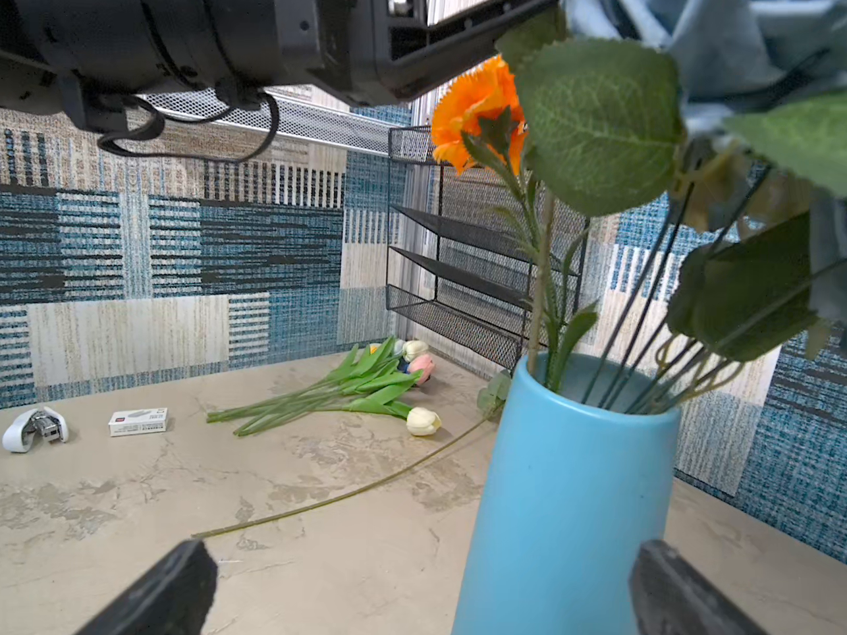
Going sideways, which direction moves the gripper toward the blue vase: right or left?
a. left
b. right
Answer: b.
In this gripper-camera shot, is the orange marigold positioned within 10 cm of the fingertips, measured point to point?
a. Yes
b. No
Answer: b.
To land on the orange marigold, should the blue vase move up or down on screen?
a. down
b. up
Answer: b.
